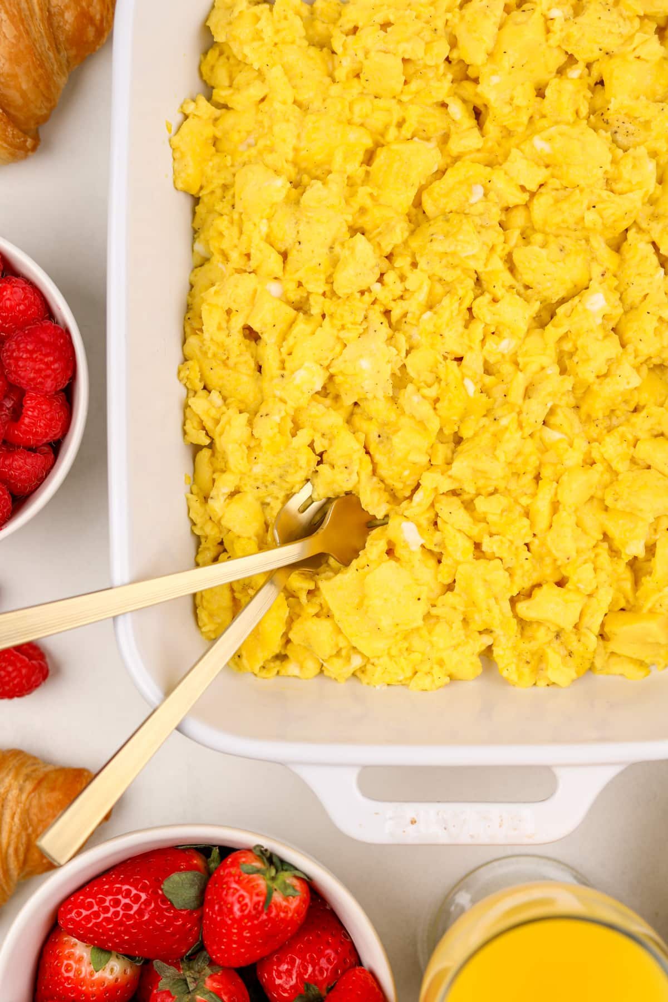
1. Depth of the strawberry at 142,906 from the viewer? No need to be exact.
49 centimetres
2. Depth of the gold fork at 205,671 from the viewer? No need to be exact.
47 centimetres
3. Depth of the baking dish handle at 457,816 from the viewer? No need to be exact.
49 centimetres
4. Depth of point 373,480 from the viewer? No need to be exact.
50 centimetres
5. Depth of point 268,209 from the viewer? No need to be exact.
50 centimetres
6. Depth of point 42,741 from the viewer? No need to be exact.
56 centimetres
